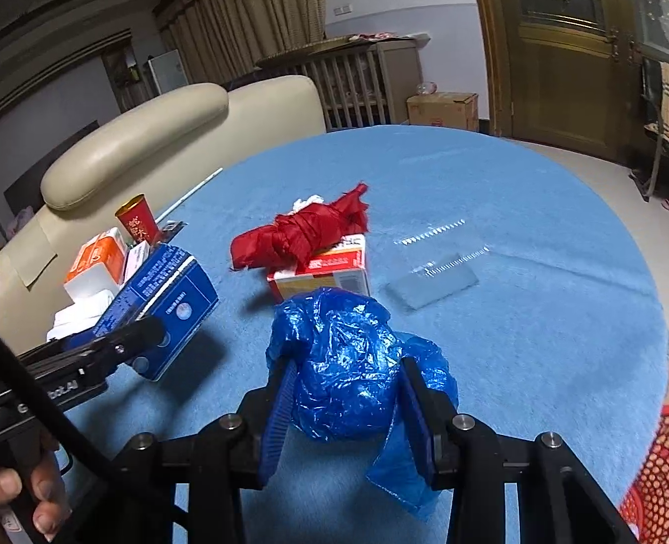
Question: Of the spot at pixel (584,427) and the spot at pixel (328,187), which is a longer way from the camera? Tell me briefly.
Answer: The spot at pixel (328,187) is deeper.

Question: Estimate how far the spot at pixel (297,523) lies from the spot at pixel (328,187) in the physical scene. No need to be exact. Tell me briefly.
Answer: Around 438 mm, point to point.

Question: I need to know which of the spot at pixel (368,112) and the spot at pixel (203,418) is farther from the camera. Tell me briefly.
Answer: The spot at pixel (368,112) is further.

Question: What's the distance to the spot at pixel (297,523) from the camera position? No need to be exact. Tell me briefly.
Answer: Roughly 142 mm from the viewpoint.

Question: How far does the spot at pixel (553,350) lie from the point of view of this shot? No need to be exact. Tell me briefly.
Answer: 185 mm, roughly.

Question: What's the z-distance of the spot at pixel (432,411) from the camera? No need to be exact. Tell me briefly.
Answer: Approximately 79 mm.

